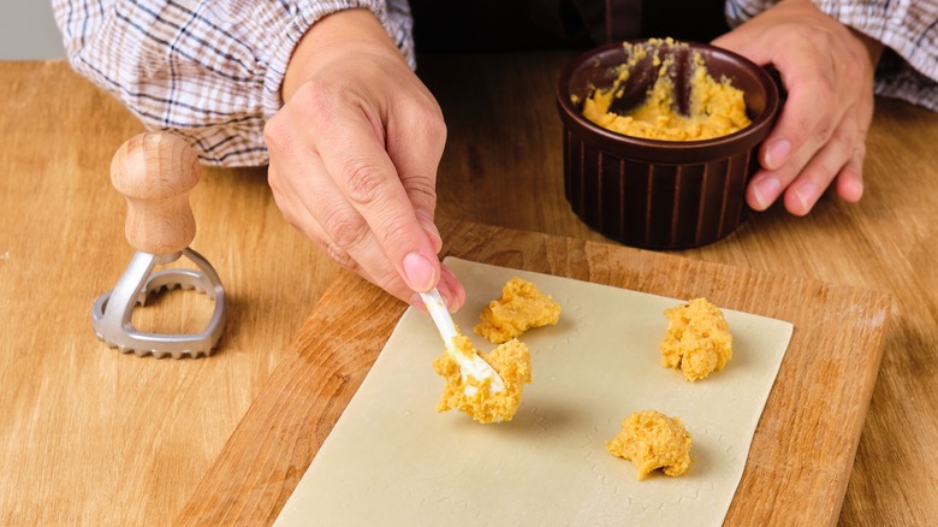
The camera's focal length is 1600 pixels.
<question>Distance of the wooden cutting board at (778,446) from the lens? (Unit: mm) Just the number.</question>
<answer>653</answer>
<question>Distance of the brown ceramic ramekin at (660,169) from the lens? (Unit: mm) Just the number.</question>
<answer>751</answer>
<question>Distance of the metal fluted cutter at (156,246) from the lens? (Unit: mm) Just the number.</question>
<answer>708</answer>
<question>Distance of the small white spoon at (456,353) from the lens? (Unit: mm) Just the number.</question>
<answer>662</answer>
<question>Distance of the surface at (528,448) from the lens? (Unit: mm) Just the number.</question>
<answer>652</answer>
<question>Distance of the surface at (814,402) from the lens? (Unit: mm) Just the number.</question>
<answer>671</answer>
